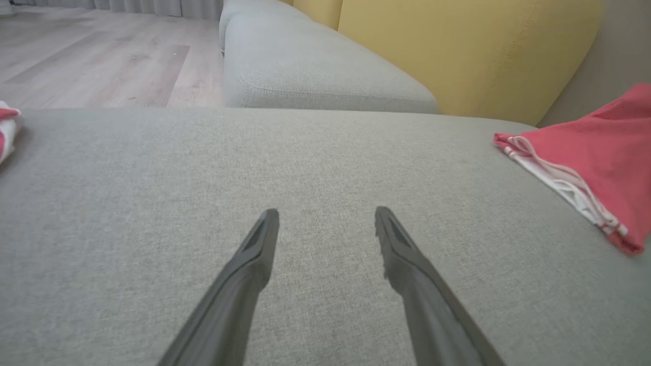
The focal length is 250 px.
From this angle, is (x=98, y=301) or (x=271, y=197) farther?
(x=271, y=197)

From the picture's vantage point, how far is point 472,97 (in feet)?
2.191

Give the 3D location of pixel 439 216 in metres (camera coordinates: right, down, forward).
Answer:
(0.099, 0.020, 0.215)

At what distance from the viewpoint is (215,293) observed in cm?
6.7

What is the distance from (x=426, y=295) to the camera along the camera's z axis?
66 mm

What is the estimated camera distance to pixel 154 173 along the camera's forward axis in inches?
7.94

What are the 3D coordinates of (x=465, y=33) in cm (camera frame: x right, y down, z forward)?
(38.3, -44.0, 66.0)

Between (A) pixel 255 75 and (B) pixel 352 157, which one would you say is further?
(A) pixel 255 75

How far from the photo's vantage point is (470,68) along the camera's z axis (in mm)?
655

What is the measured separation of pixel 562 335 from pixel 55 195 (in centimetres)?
36.6

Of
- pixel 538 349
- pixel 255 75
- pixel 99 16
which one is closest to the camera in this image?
pixel 538 349

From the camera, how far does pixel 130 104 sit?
1059 millimetres

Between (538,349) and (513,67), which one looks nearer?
(538,349)

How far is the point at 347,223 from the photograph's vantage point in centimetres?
19.1

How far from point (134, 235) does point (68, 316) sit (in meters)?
0.052

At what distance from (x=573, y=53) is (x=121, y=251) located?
0.984 meters

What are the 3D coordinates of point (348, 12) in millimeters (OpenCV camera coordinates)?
(123, -980, 1318)

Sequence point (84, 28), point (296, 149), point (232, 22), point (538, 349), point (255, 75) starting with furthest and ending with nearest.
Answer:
point (84, 28), point (232, 22), point (255, 75), point (296, 149), point (538, 349)

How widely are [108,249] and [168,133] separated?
14.8 centimetres

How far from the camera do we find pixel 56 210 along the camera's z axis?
160 millimetres

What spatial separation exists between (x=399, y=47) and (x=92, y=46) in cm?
200.3

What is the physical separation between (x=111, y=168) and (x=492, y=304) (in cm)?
30.6

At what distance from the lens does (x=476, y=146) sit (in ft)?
1.140
